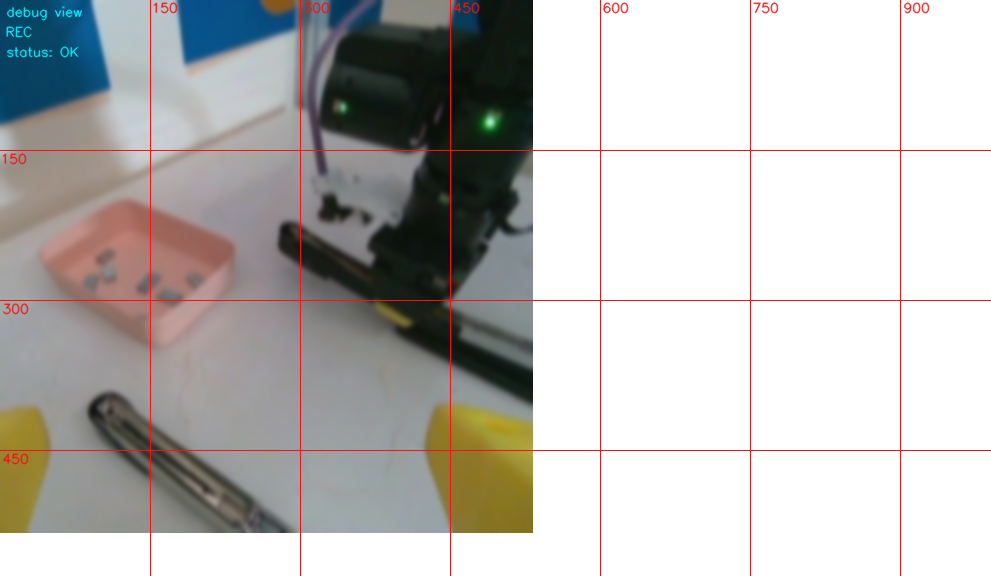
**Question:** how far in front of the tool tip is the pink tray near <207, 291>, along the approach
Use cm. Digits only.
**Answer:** 29.1

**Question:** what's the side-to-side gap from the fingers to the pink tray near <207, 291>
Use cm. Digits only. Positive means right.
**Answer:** -2.5

